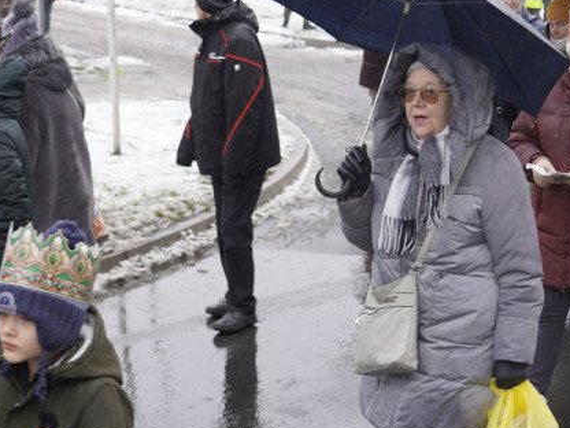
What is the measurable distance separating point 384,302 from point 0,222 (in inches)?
57.3

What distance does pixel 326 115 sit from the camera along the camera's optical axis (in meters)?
15.0

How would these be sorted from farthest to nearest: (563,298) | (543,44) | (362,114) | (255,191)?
(362,114) → (255,191) → (563,298) → (543,44)

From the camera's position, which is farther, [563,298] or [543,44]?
[563,298]

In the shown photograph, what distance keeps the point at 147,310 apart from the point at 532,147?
9.67 ft

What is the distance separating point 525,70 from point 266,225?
583cm

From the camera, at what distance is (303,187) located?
37.0ft

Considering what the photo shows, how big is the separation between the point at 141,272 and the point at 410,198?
4.49 m

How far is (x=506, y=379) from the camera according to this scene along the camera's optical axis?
413 centimetres

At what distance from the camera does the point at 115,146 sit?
1176 centimetres

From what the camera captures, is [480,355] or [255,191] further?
[255,191]

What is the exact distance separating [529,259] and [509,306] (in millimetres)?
173

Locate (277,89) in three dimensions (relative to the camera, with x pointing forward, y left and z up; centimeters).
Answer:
(1698, 10, 169)

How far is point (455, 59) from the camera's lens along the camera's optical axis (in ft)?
14.0

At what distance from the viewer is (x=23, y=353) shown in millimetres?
3376

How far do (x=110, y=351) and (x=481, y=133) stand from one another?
5.05 ft

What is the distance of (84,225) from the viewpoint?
602cm

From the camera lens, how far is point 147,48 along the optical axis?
21025mm

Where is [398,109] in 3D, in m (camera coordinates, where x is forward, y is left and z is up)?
(4.41, -0.40, 0.37)

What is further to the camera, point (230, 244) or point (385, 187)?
point (230, 244)

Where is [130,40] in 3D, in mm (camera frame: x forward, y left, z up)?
(22140, 2720, 3067)

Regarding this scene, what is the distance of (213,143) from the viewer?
287 inches

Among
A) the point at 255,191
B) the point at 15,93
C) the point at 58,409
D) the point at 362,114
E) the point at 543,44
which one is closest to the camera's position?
the point at 58,409
